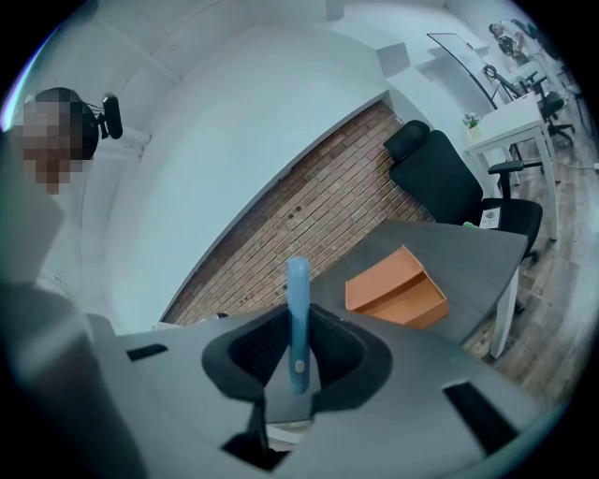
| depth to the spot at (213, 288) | 107.4 cm |
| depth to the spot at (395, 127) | 73.9 cm |
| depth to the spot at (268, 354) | 7.7 cm |
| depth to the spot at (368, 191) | 84.1 cm |
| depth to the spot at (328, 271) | 88.2 cm |
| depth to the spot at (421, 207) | 80.2 cm |
